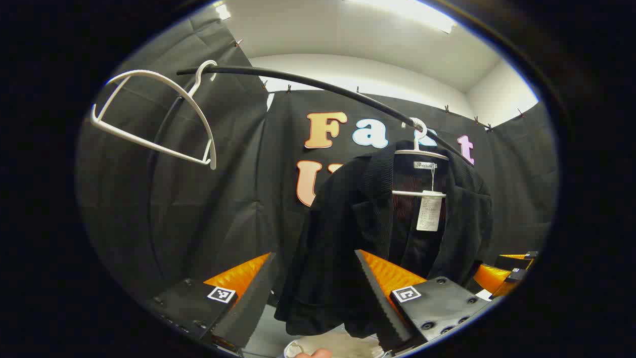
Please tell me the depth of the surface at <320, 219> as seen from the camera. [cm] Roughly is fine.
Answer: 32 centimeters
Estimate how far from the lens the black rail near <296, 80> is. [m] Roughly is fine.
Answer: 0.23 meters
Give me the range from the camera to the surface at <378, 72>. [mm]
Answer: 1224 millimeters
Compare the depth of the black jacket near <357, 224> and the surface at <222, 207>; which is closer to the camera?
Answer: The black jacket near <357, 224>
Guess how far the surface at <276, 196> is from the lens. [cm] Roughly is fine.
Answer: 105 centimeters
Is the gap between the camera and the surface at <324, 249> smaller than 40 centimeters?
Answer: Yes
